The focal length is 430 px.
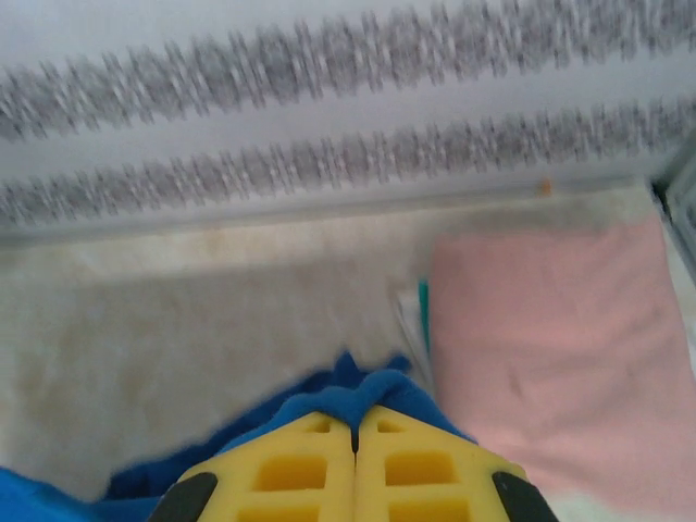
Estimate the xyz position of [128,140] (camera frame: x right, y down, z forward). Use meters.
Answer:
(-0.239, -0.136, 0.463)

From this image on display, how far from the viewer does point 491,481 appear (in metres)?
0.06

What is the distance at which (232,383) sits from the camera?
463 mm

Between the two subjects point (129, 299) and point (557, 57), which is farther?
point (129, 299)

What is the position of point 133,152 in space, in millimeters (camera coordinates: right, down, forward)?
(-242, -127, 478)

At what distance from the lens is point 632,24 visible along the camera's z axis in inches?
14.74

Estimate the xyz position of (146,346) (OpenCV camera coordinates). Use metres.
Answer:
(-0.237, 0.095, 0.498)

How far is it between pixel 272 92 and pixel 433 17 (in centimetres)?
16.4

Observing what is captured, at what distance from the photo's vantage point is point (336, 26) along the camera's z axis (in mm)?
367

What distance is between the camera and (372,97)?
43.0cm

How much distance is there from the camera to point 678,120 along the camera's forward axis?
1.534ft

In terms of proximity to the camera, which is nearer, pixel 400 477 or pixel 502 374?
pixel 400 477

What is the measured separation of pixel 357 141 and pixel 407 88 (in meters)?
0.08

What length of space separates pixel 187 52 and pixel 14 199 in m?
0.33

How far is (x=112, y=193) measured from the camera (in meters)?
0.53

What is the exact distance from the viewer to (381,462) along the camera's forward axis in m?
0.07

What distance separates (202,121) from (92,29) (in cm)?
11.9

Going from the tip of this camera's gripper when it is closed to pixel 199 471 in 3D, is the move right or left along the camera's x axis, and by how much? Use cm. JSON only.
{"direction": "left", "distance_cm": 2.3}

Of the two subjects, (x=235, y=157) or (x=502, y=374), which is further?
(x=235, y=157)

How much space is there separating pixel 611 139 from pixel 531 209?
0.12m

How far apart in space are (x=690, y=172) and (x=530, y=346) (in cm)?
34.7

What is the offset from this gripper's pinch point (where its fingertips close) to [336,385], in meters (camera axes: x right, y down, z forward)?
(-0.013, 0.089, 0.352)

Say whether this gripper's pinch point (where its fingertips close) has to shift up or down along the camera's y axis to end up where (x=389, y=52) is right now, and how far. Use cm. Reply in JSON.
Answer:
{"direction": "up", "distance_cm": 23.0}

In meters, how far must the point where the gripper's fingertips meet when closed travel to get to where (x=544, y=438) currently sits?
0.28

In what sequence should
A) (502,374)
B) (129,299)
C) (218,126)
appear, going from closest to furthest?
(502,374) < (218,126) < (129,299)

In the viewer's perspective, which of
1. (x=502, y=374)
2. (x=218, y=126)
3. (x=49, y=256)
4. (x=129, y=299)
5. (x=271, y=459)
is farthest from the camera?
(x=49, y=256)

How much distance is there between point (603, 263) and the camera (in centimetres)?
38.2
